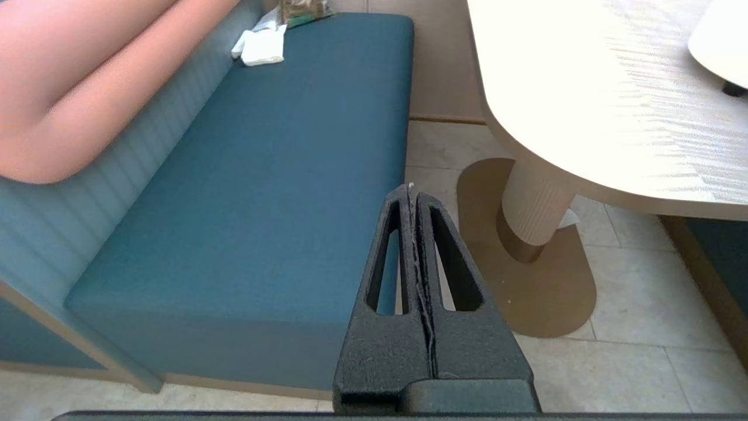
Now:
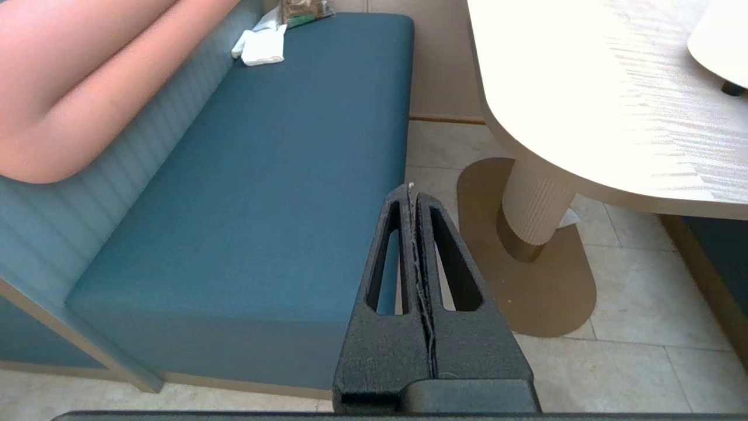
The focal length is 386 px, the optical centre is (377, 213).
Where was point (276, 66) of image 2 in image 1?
[276, 66]
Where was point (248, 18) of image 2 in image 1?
[247, 18]
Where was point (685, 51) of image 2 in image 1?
[685, 52]
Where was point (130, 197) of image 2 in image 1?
[129, 198]
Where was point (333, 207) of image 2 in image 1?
[333, 207]
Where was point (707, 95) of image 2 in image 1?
[708, 95]
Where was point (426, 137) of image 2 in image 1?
[426, 137]
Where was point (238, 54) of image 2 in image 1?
[238, 54]
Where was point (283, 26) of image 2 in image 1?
[283, 26]
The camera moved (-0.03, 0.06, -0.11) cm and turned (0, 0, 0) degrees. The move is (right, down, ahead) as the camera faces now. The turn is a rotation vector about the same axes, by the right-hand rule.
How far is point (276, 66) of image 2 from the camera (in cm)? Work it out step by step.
In image 1: (276, 66)
Lens distortion: small
Without the rotation = (276, 66) rotated by (0, 0, 0) degrees = (276, 66)
Shift in x = 276 − 276 = 0 px, too small to triangulate
Depth by eye ≈ 110.5 cm
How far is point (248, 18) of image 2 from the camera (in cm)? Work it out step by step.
In image 1: (247, 18)
Lens distortion: small
Without the rotation = (247, 18) rotated by (0, 0, 0) degrees = (247, 18)
Shift in x = 247 − 248 = -1 px, too small to triangulate
Depth by eye ≈ 124.9 cm
